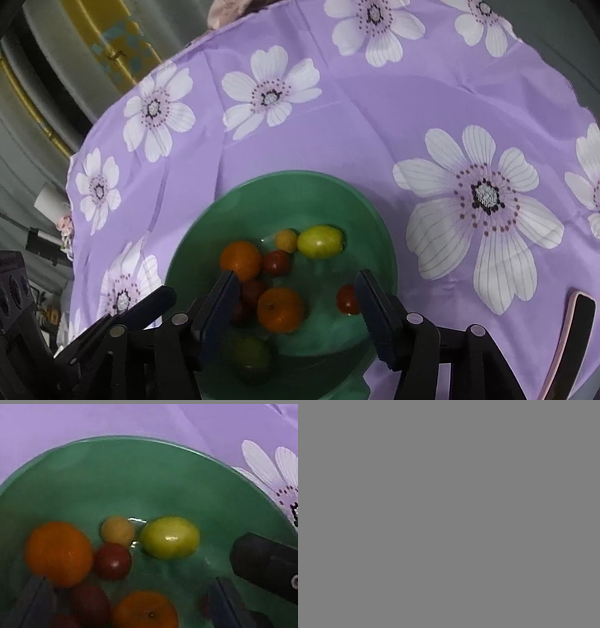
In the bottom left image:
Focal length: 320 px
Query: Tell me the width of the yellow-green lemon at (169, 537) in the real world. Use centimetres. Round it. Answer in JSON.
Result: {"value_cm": 3}
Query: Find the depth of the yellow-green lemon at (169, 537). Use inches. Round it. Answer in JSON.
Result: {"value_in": 9}
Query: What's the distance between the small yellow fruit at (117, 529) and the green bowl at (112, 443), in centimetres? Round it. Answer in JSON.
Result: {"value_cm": 6}
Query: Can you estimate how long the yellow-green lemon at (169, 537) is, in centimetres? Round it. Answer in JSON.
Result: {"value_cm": 5}
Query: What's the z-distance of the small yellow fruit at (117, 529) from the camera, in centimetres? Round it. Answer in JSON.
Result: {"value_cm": 24}
